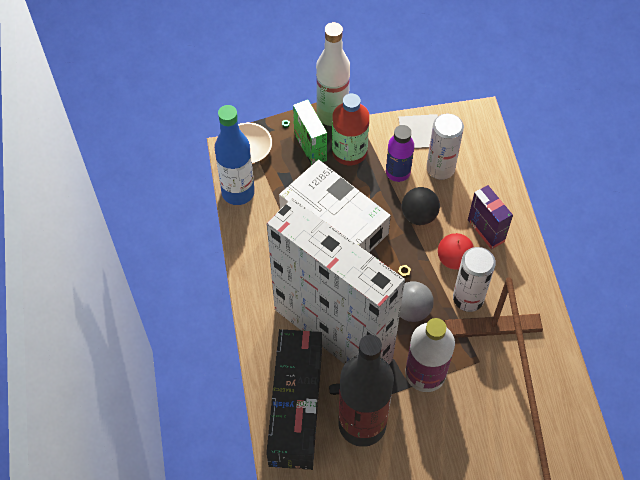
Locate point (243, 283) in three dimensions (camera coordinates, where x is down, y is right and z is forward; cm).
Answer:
(7.4, -13.1, 169.7)

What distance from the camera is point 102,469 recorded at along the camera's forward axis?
154.3 cm

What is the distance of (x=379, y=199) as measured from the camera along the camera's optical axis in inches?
70.10

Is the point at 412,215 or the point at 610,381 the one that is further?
the point at 610,381

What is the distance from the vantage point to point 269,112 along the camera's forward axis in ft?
9.909

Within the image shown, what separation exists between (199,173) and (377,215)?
1.309 m

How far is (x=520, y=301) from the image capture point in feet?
5.509

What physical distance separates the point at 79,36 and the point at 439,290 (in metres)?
1.921

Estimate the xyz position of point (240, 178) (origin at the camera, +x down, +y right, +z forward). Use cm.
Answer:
(-10.5, -13.6, 170.6)

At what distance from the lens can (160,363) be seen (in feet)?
8.555

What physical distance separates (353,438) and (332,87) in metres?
0.623

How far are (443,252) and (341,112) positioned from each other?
300 mm

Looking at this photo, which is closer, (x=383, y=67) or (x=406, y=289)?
(x=406, y=289)

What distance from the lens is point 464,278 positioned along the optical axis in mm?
1583

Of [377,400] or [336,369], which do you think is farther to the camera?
[336,369]

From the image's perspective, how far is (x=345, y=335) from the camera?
1525 mm

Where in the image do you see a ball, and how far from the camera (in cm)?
(420, 206), 170.1 cm

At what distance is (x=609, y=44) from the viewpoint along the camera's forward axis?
10.344 feet

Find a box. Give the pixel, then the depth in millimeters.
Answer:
(490,217), 1671 millimeters
